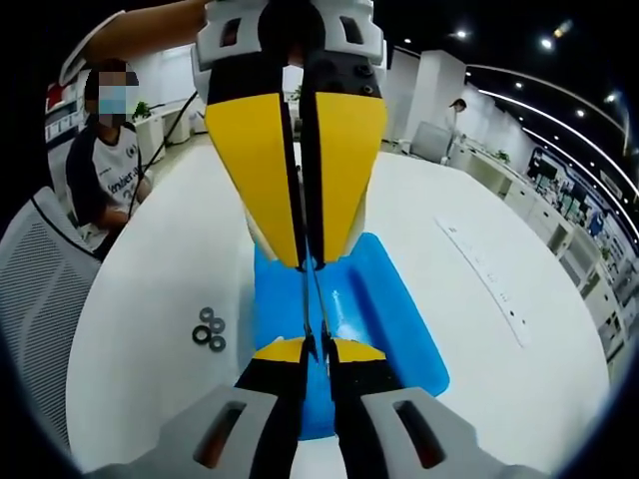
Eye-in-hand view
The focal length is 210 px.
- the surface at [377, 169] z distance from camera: 0.54 m
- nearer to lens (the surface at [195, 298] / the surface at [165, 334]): the surface at [165, 334]
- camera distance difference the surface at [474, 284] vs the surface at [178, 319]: 0.09 m
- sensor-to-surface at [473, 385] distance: 0.14 m
